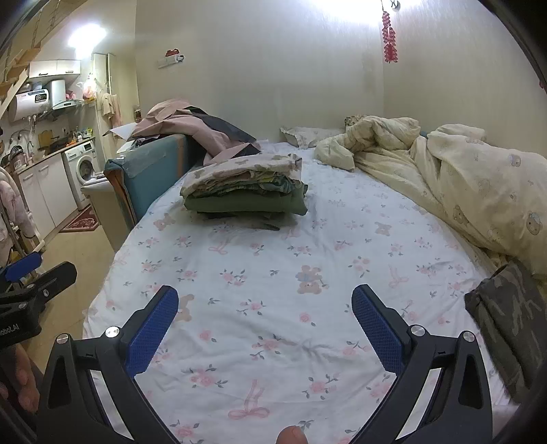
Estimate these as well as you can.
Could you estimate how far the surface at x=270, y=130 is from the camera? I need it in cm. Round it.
148 cm
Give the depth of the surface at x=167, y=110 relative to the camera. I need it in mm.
1107 mm
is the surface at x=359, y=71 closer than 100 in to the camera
Yes
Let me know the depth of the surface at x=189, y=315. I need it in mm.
305 mm
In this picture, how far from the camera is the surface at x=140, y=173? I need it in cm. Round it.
53 cm
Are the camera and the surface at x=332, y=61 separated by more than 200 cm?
No
